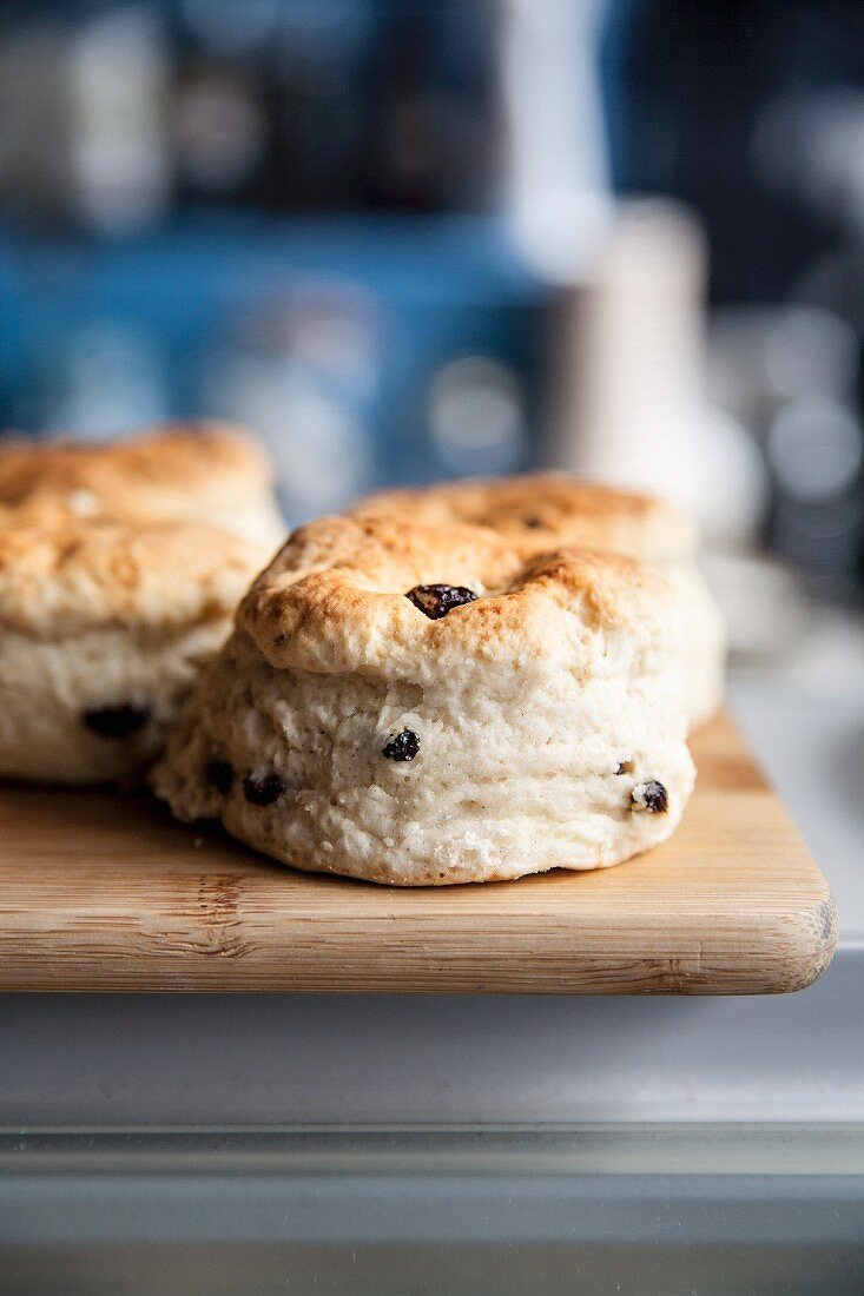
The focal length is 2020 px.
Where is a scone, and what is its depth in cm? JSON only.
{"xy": [441, 708], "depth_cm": 29.2}
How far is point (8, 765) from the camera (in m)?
0.34
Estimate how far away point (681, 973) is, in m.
0.28
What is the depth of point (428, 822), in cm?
29.0
